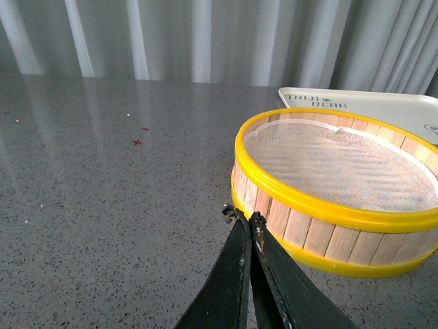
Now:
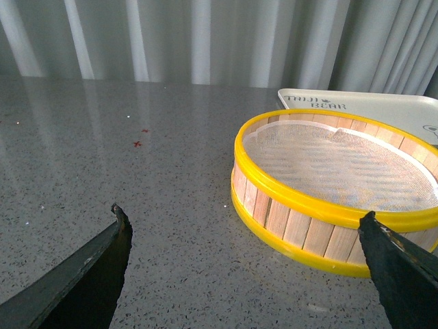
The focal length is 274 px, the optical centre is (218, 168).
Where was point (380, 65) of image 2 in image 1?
[381, 64]
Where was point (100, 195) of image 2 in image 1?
[100, 194]
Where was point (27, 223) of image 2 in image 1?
[25, 221]
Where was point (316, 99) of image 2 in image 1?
[317, 97]
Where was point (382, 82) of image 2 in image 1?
[383, 82]
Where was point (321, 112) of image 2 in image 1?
[322, 111]
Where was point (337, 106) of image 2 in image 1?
[337, 105]
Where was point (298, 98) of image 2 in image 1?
[299, 97]
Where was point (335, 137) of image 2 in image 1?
[335, 136]
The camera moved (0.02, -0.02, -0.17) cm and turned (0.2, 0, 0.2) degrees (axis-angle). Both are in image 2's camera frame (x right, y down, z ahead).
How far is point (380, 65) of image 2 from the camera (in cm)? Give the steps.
Same point in image 1: (381, 64)
Lens distortion: small
Corrected for the turn = (381, 64) rotated by (-0.2, 0, -0.2) degrees = (380, 65)
Parallax in x = 380 - 380 = 0 px, too small to triangulate
Depth ≈ 66.7 cm
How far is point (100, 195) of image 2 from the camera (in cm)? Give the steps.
Same point in image 1: (100, 194)
Lens distortion: small
Corrected for the turn = (100, 194) rotated by (-0.2, 0, -0.2) degrees = (100, 195)
Parallax in x = 100 - 100 = 0 px, too small to triangulate
Depth ≈ 30.2 cm
